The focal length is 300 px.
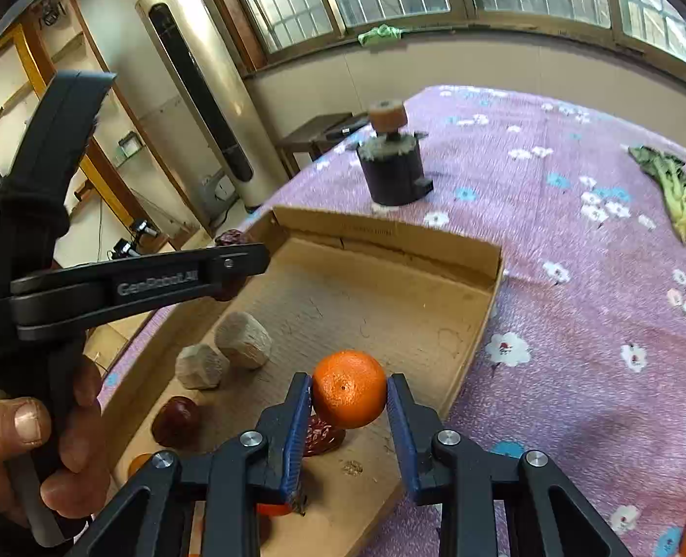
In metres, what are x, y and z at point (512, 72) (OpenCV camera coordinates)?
(0.609, -0.778, 0.780)

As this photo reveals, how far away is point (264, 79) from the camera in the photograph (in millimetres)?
1534

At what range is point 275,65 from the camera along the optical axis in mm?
1408

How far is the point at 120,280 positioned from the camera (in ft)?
0.239

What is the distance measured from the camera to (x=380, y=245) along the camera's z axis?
220mm

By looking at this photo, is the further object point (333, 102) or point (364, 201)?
point (333, 102)

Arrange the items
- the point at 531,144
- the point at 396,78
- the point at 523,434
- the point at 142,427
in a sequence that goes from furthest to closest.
the point at 396,78
the point at 531,144
the point at 142,427
the point at 523,434

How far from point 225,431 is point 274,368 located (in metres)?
0.055

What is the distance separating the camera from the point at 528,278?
0.177 metres

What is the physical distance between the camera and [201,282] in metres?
0.100

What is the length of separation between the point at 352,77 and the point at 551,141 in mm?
1261

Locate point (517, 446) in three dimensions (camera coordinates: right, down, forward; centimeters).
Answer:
(8.9, 8.3, 11.6)

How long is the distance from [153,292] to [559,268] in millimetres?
232

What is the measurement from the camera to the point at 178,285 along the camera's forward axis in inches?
3.59

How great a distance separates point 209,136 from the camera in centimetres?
154.6

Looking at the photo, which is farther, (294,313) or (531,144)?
(531,144)

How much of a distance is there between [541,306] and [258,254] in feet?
0.586
